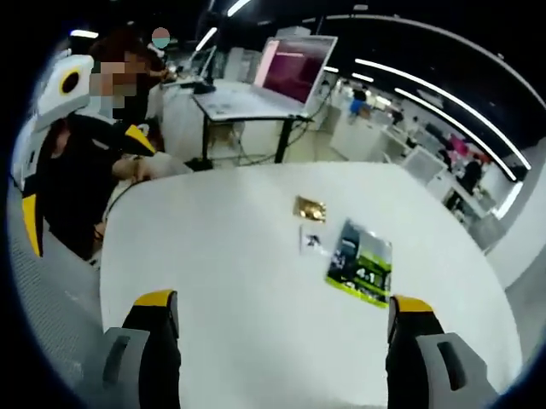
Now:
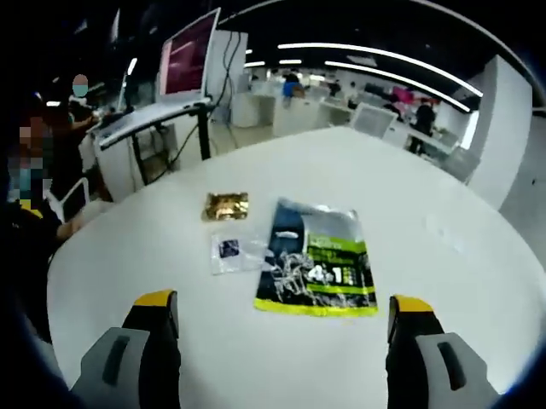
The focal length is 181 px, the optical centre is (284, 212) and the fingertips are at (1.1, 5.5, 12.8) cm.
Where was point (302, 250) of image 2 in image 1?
[356, 257]
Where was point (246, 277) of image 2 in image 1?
[322, 262]
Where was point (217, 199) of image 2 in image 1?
[305, 203]
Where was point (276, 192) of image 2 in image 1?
[345, 210]
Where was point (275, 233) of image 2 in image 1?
[342, 240]
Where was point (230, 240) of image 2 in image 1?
[313, 235]
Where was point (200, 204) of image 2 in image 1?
[290, 200]
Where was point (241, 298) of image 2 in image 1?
[317, 275]
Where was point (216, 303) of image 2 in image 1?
[300, 273]
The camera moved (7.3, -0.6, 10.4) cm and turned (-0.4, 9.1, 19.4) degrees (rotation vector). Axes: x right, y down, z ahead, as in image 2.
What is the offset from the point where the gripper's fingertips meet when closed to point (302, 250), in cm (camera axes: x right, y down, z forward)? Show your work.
Same point in image 1: (356, 257)
Lens distortion: too large to triangulate
Depth ~ 19.5 cm
Right of the camera = (x - centre x) * depth / focal length = (302 - 284) * 19.5 / 181 = 1.9 cm
Down from the camera = (y - centre y) * depth / focal length = (250 - 212) * 19.5 / 181 = 4.1 cm
From the fingertips = (right, down, depth) - fingertips = (1.9, 4.1, 19.5) - (1.1, 5.5, 12.8) = (0.8, -1.4, 6.7) cm
Between the fingers? no
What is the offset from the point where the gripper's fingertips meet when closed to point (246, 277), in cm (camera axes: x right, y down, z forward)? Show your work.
Same point in image 1: (322, 262)
Lens distortion: too large to triangulate
Depth ~ 16.6 cm
Right of the camera ~ -3.7 cm
Down from the camera ~ 6.3 cm
From the fingertips = (right, down, depth) - fingertips = (-3.7, 6.3, 16.6) - (1.1, 5.5, 12.8) = (-4.8, 0.8, 3.8) cm
Between the fingers? no
